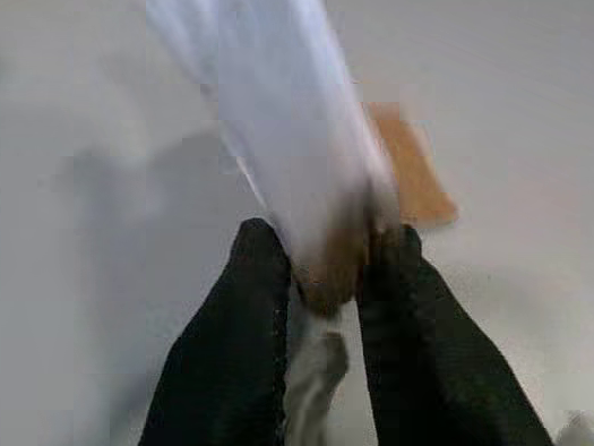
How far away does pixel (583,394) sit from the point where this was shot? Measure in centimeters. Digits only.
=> 11.4
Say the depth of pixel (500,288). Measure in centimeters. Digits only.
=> 12.9
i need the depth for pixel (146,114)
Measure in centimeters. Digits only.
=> 16.3
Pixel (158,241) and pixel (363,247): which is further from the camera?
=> pixel (158,241)
